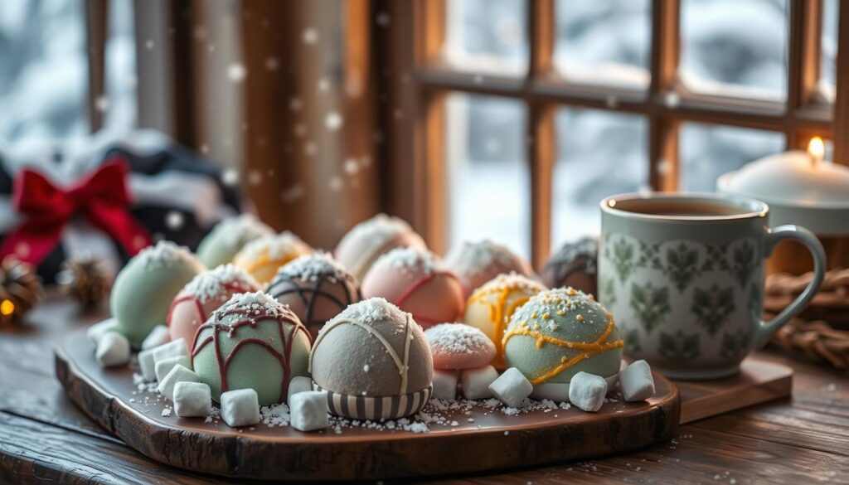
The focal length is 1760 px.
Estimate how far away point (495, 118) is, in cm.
132.9
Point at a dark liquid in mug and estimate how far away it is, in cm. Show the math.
Position in the image: (681, 207)
Opposite edges: (618, 206), (749, 210)
Span in the image = sqrt((749 - 618)^2 + (210 - 206)^2) = 131 px
Actual span: about 7.5 cm
Depth = focal length * actual span / span in the image = 1760 * 7.5 / 131 = 100.8 cm
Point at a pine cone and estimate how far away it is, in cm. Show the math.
Position in the image: (84, 281)
Opposite edges: (63, 264), (106, 297)
Span in the image = sqrt((106 - 63)^2 + (297 - 264)^2) = 54 px
Actual span: about 3.6 cm
Depth = focal length * actual span / span in the image = 1760 * 3.6 / 54 = 117.3 cm
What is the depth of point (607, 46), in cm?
123.5
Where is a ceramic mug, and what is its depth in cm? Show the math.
Position in the image: (694, 278)
Opposite edges: (599, 253), (804, 306)
Span in the image = sqrt((804 - 599)^2 + (306 - 253)^2) = 212 px
Actual span: about 11.5 cm
Depth = focal length * actual span / span in the image = 1760 * 11.5 / 212 = 95.5 cm
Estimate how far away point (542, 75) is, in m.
1.252
